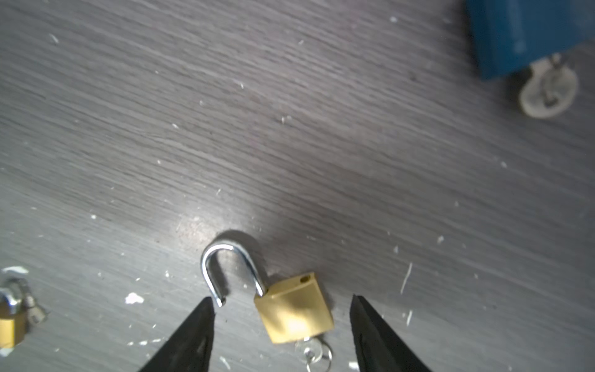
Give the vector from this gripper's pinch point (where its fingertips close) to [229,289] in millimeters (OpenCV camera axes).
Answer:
(-29, 3, 23)

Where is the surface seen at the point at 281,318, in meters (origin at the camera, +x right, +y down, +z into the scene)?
(-0.001, 0.063, 0.108)

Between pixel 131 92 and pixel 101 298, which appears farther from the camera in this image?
pixel 101 298

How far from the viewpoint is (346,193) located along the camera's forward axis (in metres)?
0.103

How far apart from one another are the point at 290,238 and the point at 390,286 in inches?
2.29

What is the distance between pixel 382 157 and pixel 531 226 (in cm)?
7.7

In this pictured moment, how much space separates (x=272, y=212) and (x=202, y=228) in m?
0.039

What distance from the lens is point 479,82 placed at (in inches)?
3.55

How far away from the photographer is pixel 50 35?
0.330 feet

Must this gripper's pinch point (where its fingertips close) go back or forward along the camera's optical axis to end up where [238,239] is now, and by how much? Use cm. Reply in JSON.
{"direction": "forward", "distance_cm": 1.7}

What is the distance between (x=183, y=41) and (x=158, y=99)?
0.028m

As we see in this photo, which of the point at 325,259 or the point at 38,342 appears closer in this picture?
the point at 325,259

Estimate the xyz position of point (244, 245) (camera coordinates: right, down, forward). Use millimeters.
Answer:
(-21, 29, 112)

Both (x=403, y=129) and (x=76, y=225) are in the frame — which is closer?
(x=403, y=129)

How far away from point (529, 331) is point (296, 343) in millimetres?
121

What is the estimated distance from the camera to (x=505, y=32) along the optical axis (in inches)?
2.98

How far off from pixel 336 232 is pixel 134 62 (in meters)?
0.125

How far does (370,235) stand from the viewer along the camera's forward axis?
0.346ft

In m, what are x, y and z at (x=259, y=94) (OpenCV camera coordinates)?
(-0.012, -0.041, 0.098)

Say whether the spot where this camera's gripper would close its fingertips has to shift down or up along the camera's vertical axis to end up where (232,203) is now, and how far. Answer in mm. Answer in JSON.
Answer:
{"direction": "up", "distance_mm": 43}

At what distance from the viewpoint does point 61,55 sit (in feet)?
0.334

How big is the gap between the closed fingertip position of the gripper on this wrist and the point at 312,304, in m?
0.019

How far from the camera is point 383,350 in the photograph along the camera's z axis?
0.065 meters

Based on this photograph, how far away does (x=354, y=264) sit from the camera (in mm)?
109

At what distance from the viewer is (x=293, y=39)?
9.3 centimetres
